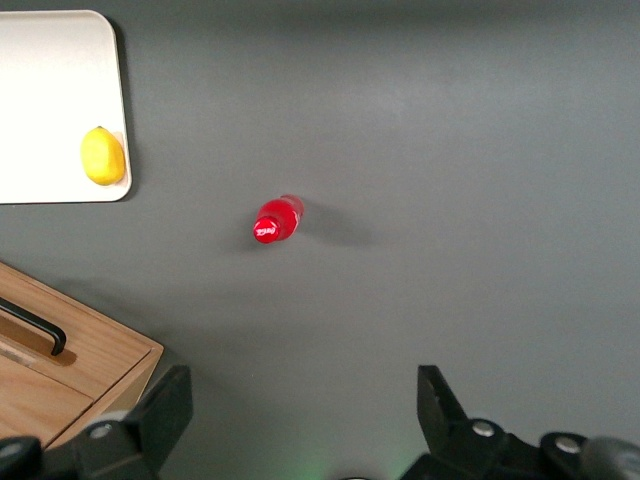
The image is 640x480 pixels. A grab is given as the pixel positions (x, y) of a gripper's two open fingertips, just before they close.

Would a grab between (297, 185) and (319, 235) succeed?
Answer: No

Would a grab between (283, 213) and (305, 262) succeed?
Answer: No

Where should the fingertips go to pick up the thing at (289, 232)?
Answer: [[270, 194], [281, 256]]

